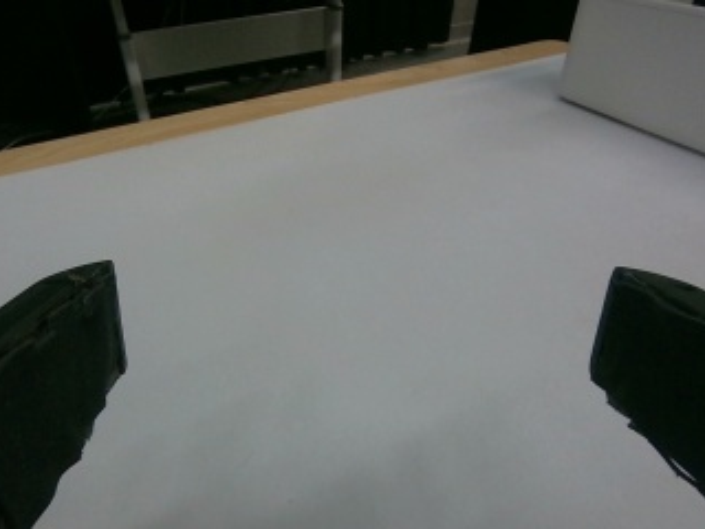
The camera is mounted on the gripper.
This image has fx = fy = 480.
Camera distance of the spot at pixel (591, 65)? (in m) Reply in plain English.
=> The estimated depth of the spot at pixel (591, 65) from the camera is 0.430 metres.
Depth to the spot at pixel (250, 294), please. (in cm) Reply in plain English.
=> The z-distance from the camera to the spot at pixel (250, 294) is 25.0 centimetres.
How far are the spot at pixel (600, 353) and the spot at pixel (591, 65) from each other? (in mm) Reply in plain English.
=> The estimated distance from the spot at pixel (591, 65) to the spot at pixel (600, 353) is 417 millimetres.
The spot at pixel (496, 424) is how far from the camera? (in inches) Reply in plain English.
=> Measured from the camera, the spot at pixel (496, 424) is 7.8 inches away.
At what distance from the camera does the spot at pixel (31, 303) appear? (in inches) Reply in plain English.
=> The camera sees the spot at pixel (31, 303) at a depth of 2.7 inches.
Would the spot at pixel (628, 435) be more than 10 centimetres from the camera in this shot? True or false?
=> true
